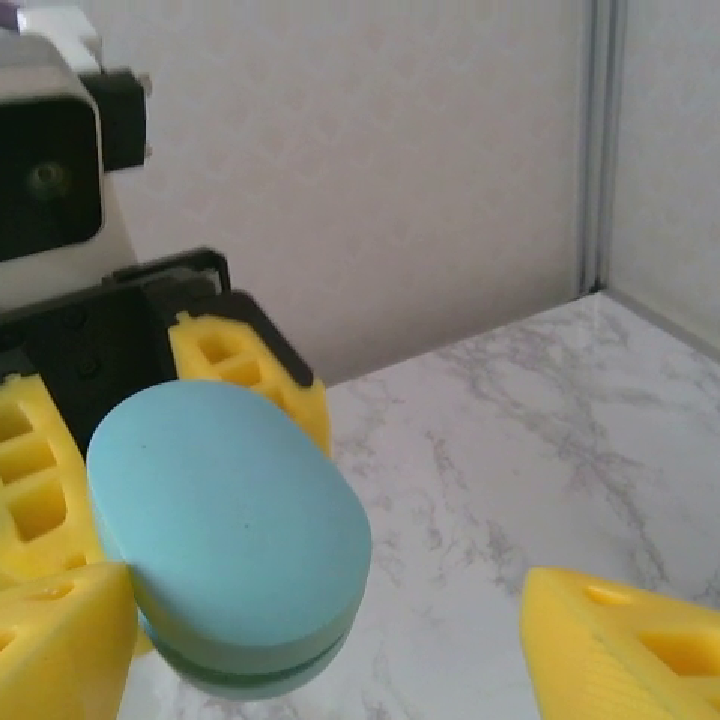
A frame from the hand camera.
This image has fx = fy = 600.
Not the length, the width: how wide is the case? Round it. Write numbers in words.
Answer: Four centimetres.
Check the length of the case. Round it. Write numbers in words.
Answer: Six centimetres.
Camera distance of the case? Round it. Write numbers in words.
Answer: Ten centimetres.
